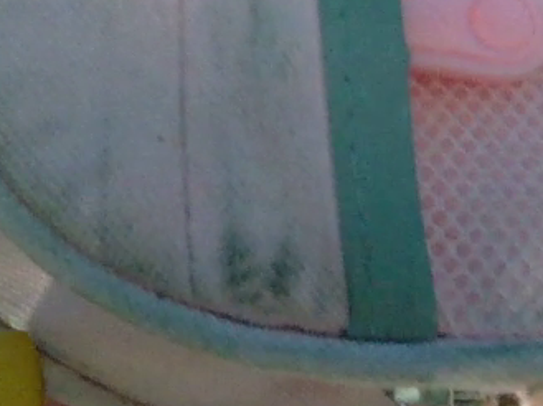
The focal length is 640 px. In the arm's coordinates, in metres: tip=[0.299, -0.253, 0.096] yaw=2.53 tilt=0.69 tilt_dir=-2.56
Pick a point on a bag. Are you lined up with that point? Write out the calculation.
Bag: at (309, 76)
Spot straight below the gripper: (353, 368)
Offset right in the image ≈ -0.010 m
Offset up in the image ≈ 0.039 m
Image right, in the arm's axes = (cos(yaw), sin(yaw)) = (cos(2.53), sin(2.53)) = (-0.819, 0.574)
Image up, in the arm's axes = (-sin(yaw), cos(yaw)) = (-0.574, -0.819)
Move = offset right × image right + offset up × image up = -0.010 × (-0.819, 0.574) + 0.039 × (-0.574, -0.819) = (-0.014, -0.038) m
Target = tip + move = (0.299, -0.253) + (-0.014, -0.038) = (0.285, -0.291) m
Distance to move = √((-0.014)² + (-0.038)²) = 0.040 m
Lined up (within 0.02 m)? 0.040 ≥ 0.02, so no
